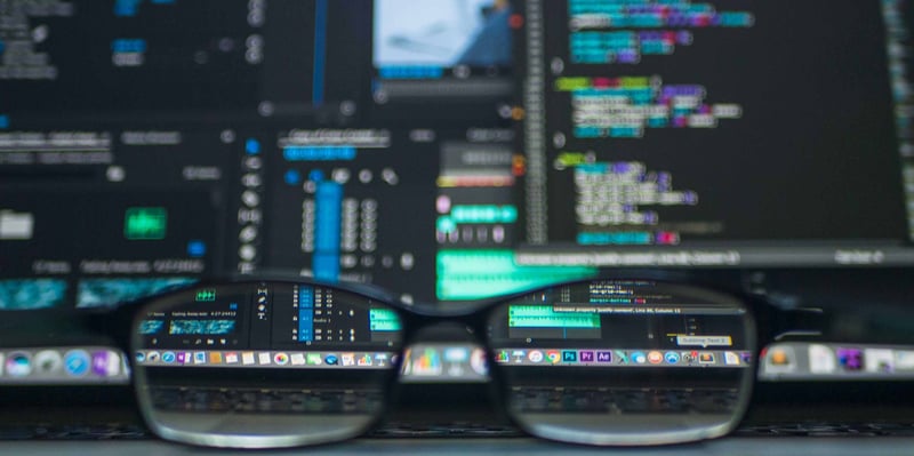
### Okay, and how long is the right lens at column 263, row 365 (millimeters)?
51 mm

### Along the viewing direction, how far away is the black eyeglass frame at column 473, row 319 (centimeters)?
13.0 cm

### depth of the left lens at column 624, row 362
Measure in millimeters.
130 mm

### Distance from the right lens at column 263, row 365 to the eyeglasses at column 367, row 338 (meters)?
0.021 m

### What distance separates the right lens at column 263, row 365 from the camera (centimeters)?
12.9 cm

